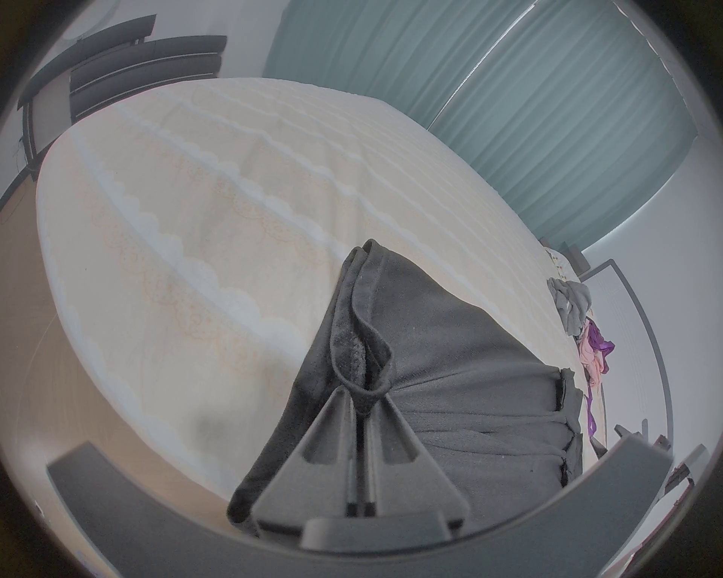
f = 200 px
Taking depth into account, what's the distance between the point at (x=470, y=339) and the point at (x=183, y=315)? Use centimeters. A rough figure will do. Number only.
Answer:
20
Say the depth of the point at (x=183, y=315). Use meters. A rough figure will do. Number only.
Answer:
0.08
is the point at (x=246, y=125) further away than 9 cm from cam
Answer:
Yes
